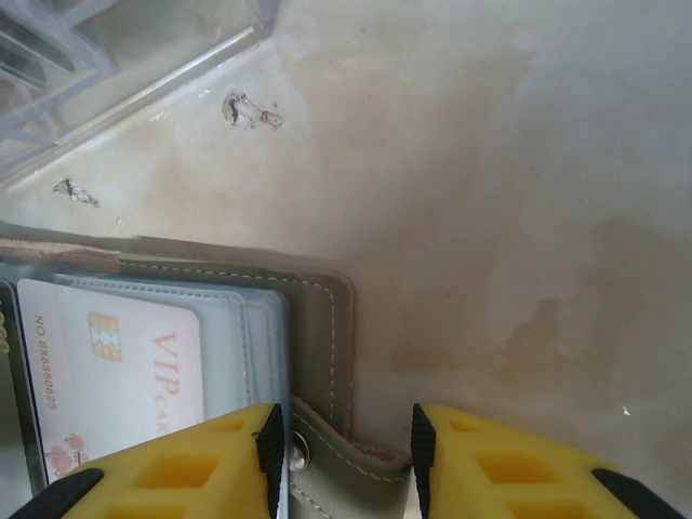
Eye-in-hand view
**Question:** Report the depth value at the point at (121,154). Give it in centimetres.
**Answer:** About 10.2cm.

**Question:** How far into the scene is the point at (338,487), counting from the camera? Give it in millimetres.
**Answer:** About 96mm.

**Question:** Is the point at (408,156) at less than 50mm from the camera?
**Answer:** no

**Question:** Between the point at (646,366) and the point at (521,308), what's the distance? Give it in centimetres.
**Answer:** It's about 2.4cm.

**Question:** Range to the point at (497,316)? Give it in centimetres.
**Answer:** Approximately 8.4cm.

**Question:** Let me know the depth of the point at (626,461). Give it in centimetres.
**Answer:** About 8.3cm from the camera.

